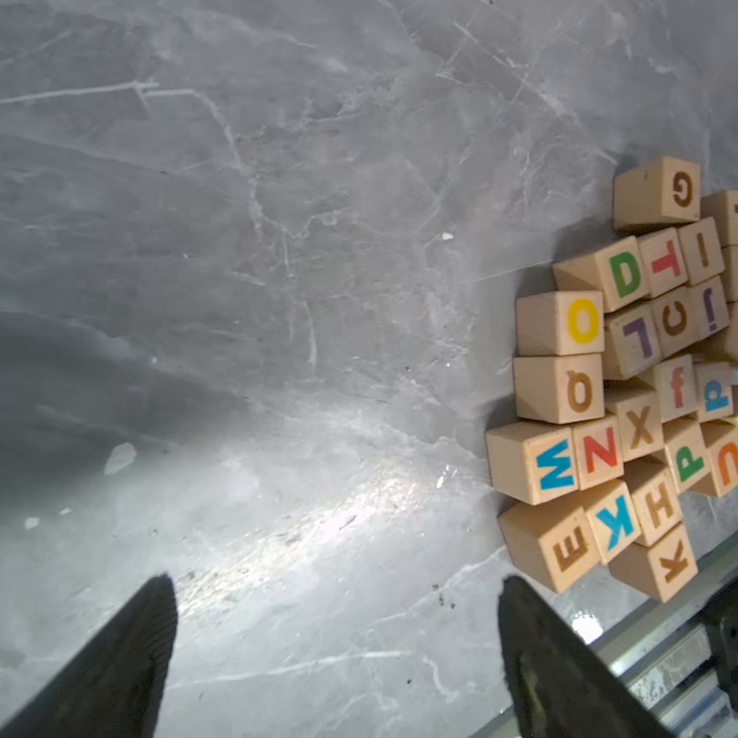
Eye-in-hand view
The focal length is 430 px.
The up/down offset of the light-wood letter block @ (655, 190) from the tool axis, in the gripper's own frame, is 56 mm up.
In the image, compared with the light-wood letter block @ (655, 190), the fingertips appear lower.
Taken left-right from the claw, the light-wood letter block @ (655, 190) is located 169 mm right.
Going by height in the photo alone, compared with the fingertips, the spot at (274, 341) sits higher.
